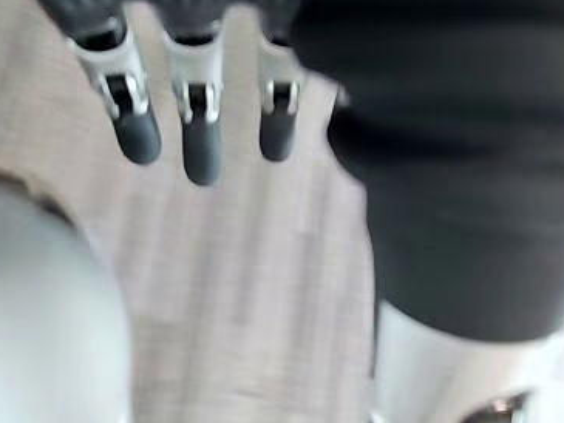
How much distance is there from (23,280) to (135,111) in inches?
2.67

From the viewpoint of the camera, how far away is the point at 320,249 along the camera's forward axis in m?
0.859

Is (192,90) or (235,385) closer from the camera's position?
(192,90)

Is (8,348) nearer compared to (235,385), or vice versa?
(8,348)

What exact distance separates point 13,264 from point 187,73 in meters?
0.084

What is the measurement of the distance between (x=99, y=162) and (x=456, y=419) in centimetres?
64.2

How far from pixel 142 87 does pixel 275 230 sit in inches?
25.74

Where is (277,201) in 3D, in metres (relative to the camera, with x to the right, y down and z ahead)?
(-0.008, -0.017, 0.820)

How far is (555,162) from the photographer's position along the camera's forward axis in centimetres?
5.5

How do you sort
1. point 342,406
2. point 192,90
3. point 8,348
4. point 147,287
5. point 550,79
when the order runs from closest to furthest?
point 550,79 → point 8,348 → point 192,90 → point 147,287 → point 342,406

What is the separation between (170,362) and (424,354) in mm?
631

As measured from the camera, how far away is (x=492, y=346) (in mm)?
68

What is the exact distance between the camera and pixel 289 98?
0.159m

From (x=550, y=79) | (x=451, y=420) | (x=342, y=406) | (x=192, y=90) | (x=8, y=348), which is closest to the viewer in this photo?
(x=550, y=79)

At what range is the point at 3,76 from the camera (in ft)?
1.941

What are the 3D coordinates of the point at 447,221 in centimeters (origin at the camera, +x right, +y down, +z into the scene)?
(2.1, 0.1, 6.2)

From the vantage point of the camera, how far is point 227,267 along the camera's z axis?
73.3 cm

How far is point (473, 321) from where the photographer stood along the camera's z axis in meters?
0.067

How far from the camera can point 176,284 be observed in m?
0.674

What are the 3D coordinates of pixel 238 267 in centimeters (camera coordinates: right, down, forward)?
(-7.0, 9.1, 74.5)

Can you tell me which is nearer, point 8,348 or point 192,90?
point 8,348

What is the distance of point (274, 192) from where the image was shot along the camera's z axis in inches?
32.33

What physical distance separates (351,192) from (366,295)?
20.6cm
